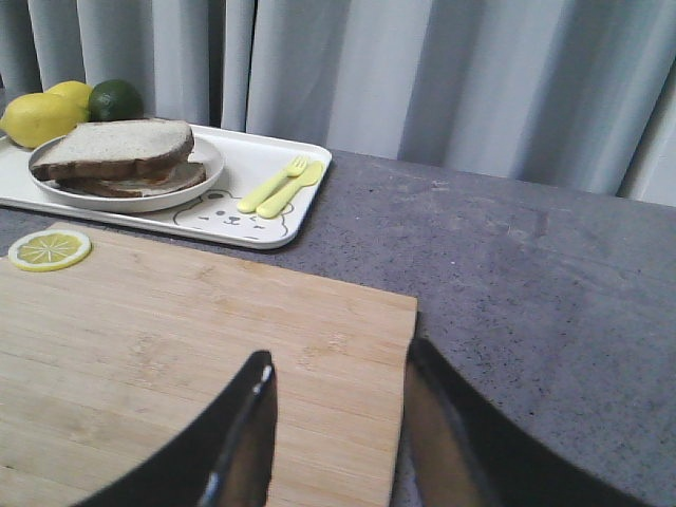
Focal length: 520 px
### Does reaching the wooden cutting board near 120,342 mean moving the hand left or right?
The answer is left.

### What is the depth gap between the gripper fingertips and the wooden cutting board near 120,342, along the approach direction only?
Estimated 20 cm.

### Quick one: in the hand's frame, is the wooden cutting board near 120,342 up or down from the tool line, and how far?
You'd move 12 cm down.

